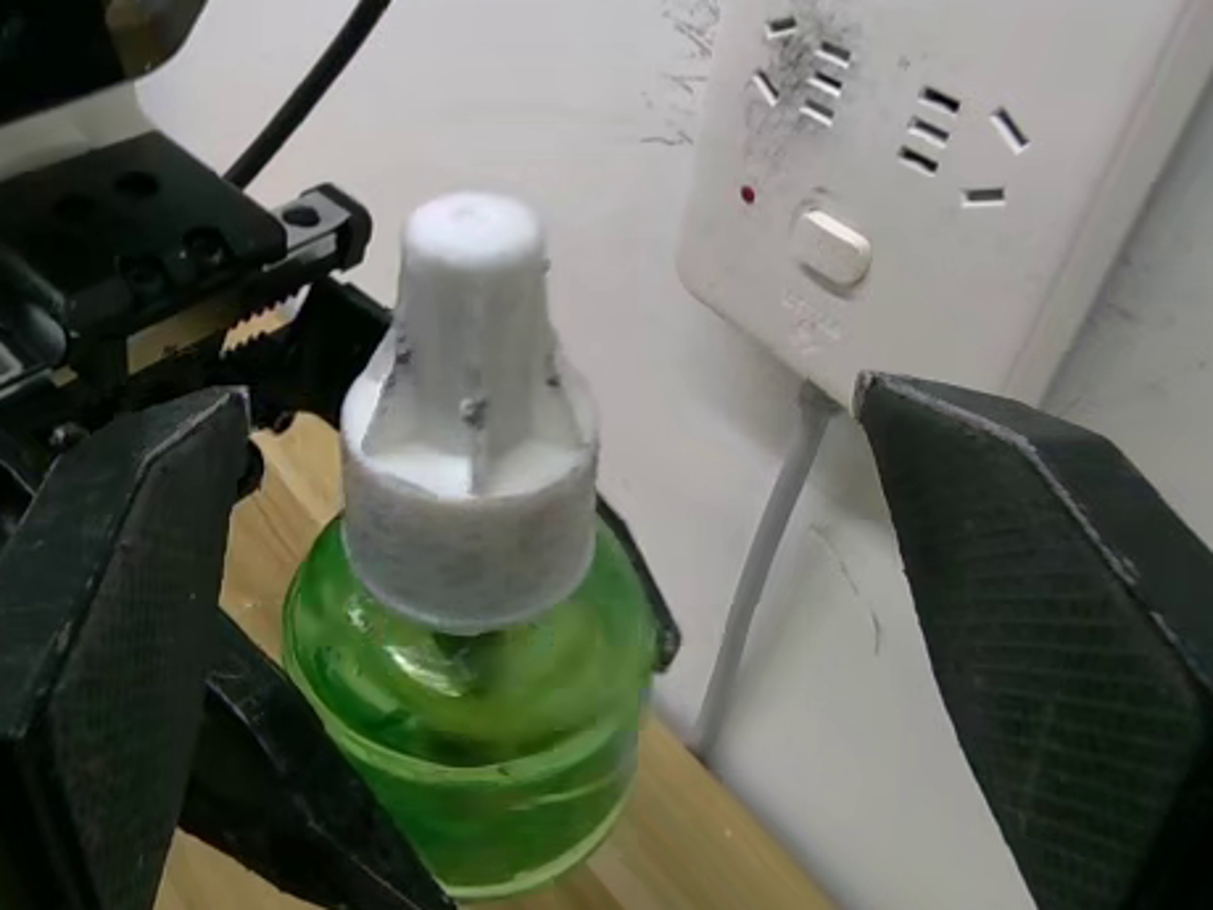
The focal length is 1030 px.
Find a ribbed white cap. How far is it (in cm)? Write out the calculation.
Location: (465, 420)
Edge pixels: (470, 193), (470, 631)
Apparent size = 631 - 193 = 438 px
Physical size ≈ 5.1 cm
Distance = focal length · physical size / apparent size = 1030 · 5.1 / 438 = 12.0 cm
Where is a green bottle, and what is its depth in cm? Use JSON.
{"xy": [465, 623], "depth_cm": 11.9}
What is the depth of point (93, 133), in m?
0.157
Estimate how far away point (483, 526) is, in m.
0.112
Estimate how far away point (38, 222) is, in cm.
14.4
